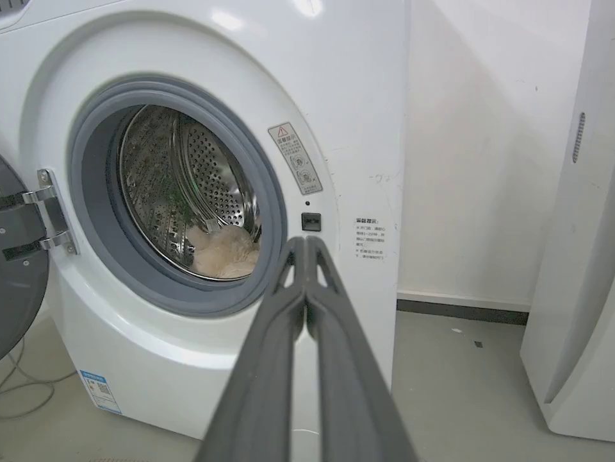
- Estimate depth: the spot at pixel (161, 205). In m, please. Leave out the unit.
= 0.568
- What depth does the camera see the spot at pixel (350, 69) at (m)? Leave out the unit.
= 0.276
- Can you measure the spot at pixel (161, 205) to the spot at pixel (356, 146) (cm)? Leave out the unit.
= 41.4
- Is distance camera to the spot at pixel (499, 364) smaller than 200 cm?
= Yep
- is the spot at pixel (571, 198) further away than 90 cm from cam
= Nope
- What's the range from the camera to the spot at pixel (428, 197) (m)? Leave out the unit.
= 0.812
